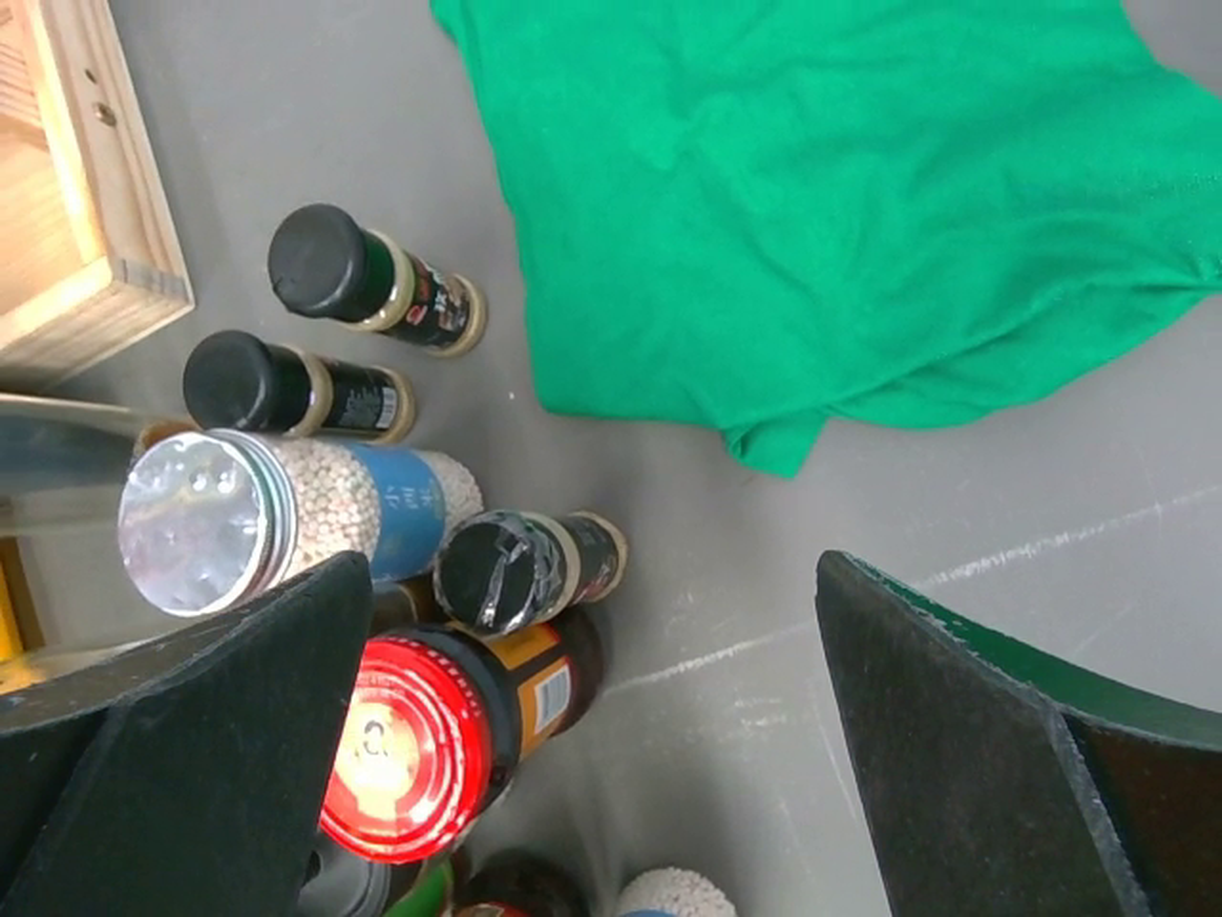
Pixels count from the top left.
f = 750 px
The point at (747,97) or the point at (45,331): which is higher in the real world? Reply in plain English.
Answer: The point at (45,331) is higher.
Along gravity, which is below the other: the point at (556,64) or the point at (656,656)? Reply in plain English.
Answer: The point at (656,656) is lower.
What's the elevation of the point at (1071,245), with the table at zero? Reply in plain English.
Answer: Its height is 2.1 centimeters.
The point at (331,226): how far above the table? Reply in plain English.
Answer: Its height is 10.5 centimeters.
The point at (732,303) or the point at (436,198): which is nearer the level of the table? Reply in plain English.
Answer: It's the point at (436,198).
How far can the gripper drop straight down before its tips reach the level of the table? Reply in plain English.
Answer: The tips are 18.8 centimeters up.
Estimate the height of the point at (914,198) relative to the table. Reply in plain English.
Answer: It's 2.4 centimeters up.
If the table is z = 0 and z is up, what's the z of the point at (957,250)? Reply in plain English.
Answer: Its height is 1.9 centimeters.
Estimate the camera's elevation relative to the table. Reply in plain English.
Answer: The camera is at 33.1 centimeters.
